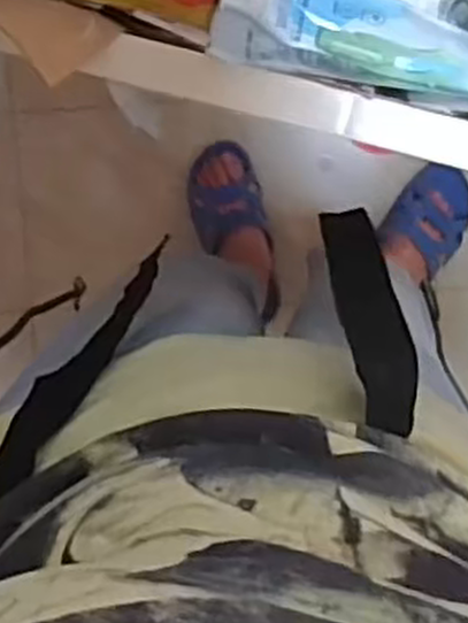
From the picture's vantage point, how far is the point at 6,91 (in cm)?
131.8

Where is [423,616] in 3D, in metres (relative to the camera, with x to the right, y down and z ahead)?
(0.047, 0.073, 0.243)

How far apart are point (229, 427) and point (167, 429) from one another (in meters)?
0.022

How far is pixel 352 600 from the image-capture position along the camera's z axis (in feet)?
0.794

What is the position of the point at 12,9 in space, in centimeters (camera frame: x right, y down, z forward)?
(-10.4, -14.1, 40.5)

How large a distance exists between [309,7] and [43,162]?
96.8 cm

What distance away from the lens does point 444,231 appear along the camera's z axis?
50.32 inches

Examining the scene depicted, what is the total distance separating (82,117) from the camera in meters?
1.386

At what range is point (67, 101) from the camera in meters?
1.373

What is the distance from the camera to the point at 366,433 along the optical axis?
328 mm

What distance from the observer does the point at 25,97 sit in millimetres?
1339

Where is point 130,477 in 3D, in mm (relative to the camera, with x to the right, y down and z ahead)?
(-34, 52, 308)

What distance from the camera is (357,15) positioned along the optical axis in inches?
19.52

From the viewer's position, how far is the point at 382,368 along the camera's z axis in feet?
1.250
